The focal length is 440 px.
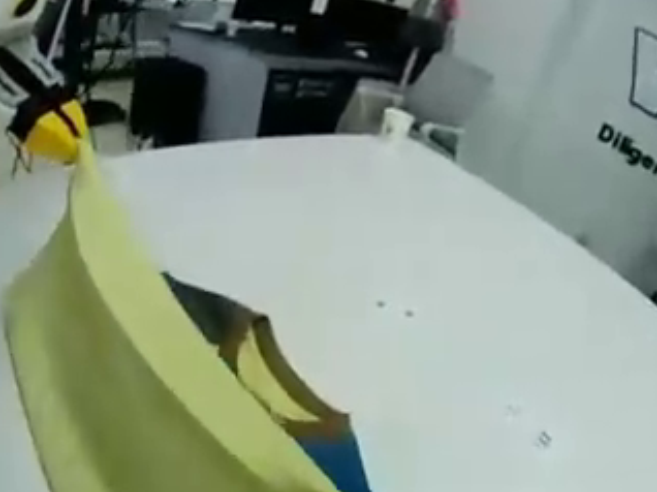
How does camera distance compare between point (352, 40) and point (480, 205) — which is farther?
point (352, 40)

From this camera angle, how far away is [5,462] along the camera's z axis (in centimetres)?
22.0

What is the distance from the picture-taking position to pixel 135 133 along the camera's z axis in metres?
2.625

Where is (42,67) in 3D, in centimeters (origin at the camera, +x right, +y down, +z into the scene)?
(-23.0, -15.6, 28.1)

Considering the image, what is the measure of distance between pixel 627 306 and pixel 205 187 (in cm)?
75.3

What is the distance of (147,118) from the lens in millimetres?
2558

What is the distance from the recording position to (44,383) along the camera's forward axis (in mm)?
269

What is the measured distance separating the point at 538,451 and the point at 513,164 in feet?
7.494

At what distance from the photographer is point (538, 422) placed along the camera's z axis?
38.0 centimetres

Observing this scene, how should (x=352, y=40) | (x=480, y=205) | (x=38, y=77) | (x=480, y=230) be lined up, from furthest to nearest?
(x=352, y=40) > (x=480, y=205) > (x=480, y=230) > (x=38, y=77)

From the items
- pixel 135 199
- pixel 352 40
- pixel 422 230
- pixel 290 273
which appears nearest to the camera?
pixel 290 273

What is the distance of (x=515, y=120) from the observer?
87.14 inches

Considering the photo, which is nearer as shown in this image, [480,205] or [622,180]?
[480,205]

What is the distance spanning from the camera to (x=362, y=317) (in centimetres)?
45.6

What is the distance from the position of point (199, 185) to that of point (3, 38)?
401mm

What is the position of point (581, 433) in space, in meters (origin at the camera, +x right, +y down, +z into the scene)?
(0.273, 0.190, 0.379)

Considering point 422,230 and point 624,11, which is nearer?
point 422,230

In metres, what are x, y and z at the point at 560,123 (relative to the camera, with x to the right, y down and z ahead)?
(1.338, -0.761, 2.233)

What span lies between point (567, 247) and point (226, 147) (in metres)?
0.696

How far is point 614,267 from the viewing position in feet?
6.978

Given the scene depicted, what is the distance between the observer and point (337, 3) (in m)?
3.443

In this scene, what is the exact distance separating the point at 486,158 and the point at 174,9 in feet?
13.287

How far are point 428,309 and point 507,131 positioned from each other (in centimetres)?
209.8
